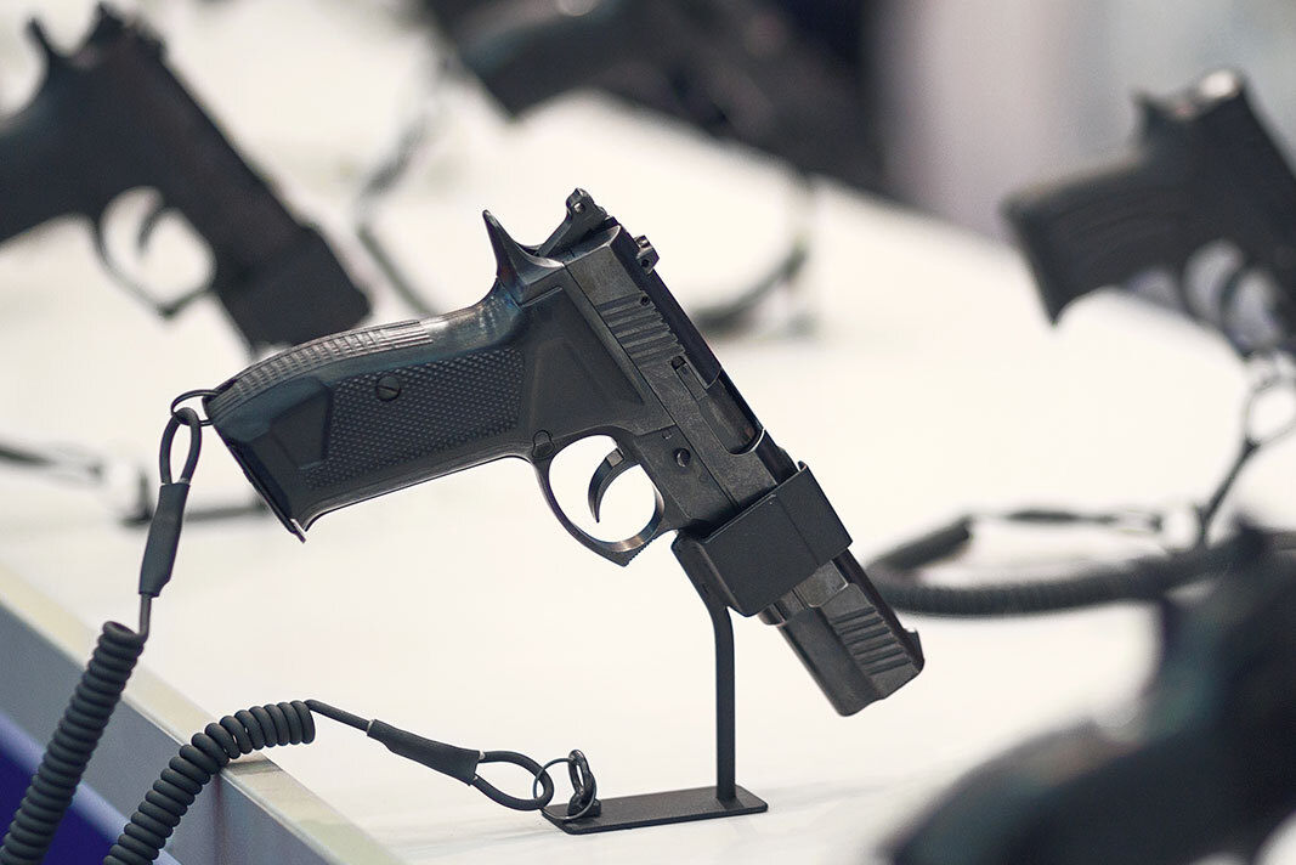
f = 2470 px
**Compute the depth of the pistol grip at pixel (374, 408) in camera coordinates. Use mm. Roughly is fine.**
819 mm

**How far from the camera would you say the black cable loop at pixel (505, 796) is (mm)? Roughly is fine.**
863 mm

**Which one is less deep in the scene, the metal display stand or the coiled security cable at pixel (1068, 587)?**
The metal display stand

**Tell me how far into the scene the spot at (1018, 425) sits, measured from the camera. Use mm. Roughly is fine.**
1339 mm

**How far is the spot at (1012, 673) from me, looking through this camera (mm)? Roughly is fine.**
1023 mm

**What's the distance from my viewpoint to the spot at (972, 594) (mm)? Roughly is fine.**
1073 mm

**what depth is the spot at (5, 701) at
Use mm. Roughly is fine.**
996 mm

